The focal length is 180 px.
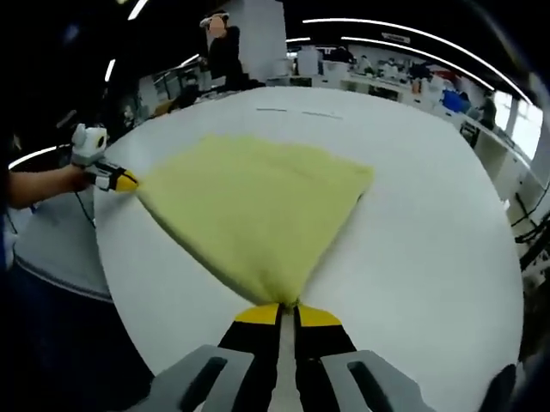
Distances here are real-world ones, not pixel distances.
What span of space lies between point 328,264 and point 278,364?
8.8 centimetres

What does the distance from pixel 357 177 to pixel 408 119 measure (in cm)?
45.7

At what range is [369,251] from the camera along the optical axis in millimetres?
146

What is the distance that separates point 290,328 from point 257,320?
0.042 meters

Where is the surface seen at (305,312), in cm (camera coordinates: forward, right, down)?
(9.5, 1.2, 5.2)

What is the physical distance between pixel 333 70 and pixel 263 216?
2480 mm

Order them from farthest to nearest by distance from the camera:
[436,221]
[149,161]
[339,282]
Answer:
[149,161] → [436,221] → [339,282]

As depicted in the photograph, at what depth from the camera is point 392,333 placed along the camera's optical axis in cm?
9.9

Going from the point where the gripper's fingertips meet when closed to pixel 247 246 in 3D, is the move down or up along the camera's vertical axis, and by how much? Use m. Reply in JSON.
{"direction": "up", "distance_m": 0.033}

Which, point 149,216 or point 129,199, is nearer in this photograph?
point 149,216

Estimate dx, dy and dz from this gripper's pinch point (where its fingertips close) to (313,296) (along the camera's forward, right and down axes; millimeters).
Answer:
(1, 10, 1)

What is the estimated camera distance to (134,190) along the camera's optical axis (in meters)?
0.267

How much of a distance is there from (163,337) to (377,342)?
6.87 inches

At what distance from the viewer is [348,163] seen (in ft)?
0.757

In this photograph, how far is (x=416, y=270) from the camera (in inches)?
4.96

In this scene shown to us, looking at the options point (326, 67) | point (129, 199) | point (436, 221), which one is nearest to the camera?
point (436, 221)

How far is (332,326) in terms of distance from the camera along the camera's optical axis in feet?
0.259

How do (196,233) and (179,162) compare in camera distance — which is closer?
(196,233)

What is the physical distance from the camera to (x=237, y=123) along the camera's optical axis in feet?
1.376

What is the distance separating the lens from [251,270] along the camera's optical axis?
140 mm

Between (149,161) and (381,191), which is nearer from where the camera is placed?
(381,191)

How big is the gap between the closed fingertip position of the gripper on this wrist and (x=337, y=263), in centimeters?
4.1

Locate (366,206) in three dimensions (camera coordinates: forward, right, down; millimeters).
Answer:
(179, 86, -16)

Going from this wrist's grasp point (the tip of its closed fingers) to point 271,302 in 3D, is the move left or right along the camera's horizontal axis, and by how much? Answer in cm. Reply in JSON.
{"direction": "left", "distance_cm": 2.1}

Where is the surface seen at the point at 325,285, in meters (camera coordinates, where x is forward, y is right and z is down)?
(0.133, 0.031, 0.050)

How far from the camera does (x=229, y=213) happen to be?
0.184 m

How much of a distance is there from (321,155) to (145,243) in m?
0.268
